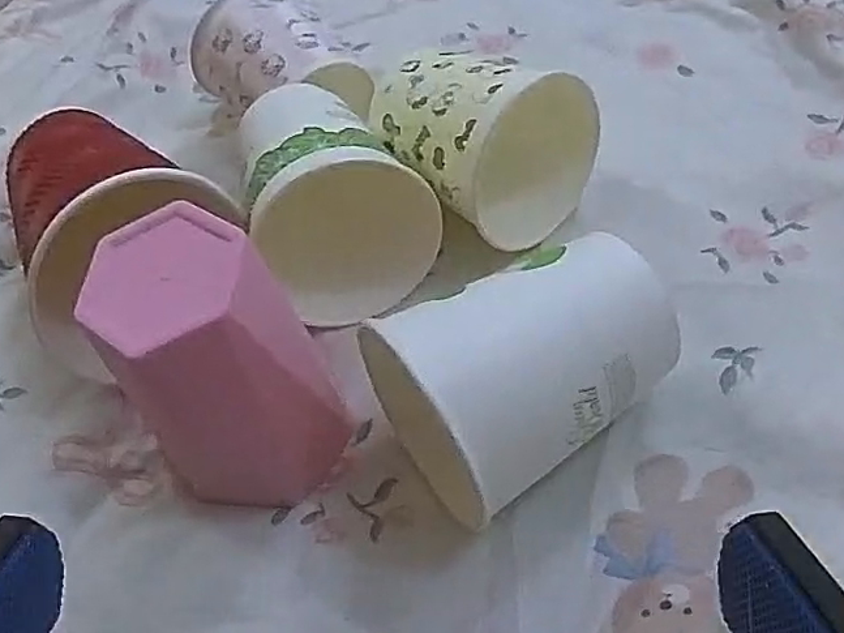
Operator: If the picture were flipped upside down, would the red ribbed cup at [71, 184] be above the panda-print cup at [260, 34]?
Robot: Yes.
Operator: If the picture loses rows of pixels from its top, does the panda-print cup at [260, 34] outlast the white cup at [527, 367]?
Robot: No.
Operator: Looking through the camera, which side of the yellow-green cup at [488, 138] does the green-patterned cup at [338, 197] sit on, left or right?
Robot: Left.
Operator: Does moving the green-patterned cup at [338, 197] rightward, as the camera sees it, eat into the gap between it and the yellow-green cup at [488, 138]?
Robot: Yes.
